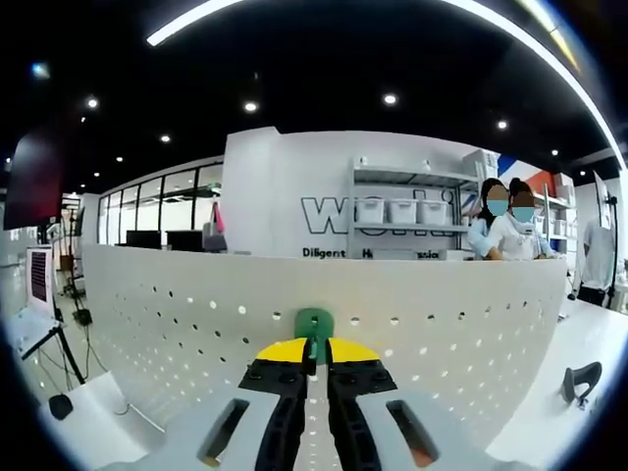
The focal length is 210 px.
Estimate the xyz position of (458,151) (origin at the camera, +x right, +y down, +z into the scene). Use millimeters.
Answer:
(2040, -1320, 2271)

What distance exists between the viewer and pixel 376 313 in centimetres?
12.2

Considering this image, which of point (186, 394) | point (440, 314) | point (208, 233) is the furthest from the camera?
point (208, 233)

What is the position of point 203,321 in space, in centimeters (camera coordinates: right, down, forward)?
(-9.2, 6.3, 14.1)

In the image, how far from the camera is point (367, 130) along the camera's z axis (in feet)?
8.044

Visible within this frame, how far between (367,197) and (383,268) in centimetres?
248.7

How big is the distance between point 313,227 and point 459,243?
1.970m

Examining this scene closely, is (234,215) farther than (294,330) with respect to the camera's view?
Yes

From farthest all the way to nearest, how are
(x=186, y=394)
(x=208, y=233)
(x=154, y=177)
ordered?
1. (x=154, y=177)
2. (x=208, y=233)
3. (x=186, y=394)

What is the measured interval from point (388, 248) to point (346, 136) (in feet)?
5.090

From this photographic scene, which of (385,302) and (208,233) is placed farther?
(208,233)

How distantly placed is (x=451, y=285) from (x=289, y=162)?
2.717 m

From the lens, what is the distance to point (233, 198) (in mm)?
2445

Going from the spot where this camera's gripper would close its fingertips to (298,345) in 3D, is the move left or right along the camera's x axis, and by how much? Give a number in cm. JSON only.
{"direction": "left", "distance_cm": 2.1}

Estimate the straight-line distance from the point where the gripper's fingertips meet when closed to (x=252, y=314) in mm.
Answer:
57

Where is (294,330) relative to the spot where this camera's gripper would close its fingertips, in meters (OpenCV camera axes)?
(-0.026, 0.003, 0.002)

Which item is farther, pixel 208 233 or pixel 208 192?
pixel 208 192

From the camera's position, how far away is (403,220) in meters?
1.916

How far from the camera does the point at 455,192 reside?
2299 mm

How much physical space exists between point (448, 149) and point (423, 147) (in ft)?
1.396

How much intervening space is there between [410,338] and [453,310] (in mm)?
36

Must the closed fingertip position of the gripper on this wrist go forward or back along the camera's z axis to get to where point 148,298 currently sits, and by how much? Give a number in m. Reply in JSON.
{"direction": "forward", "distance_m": 0.024}

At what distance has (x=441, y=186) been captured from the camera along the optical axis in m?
2.295

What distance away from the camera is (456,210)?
2306mm

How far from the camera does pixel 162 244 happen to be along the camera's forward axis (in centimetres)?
325.6

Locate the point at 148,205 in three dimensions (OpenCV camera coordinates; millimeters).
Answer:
(-3827, -850, 3504)

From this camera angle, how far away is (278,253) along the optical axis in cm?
260.2
